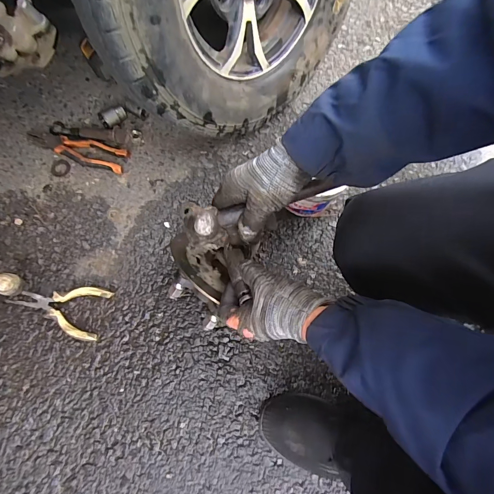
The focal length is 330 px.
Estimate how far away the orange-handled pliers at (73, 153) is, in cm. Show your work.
Opposite edges: (30, 132), (126, 158)
Actual span across the view ≈ 18.8 cm
Apparent span = √((126 − 30)² + (158 − 132)²) = 99 px
Distance from the camera = focal length × actual span ÷ apparent span = 330 × 18.8 ÷ 99 = 62.7 cm
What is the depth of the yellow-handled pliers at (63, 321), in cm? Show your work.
Opposite edges: (6, 301), (113, 294)
Actual span across the view ≈ 17.6 cm
Apparent span = √((113 − 6)² + (301 − 294)²) = 107 px
Distance from the camera = focal length × actual span ÷ apparent span = 330 × 17.6 ÷ 107 = 54.3 cm
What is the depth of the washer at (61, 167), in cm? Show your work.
Opposite edges: (50, 167), (70, 167)
Actual span across the view ≈ 3.8 cm
Apparent span = 70 − 50 = 20 px
Distance from the camera = focal length × actual span ÷ apparent span = 330 × 3.8 ÷ 20 = 62.7 cm
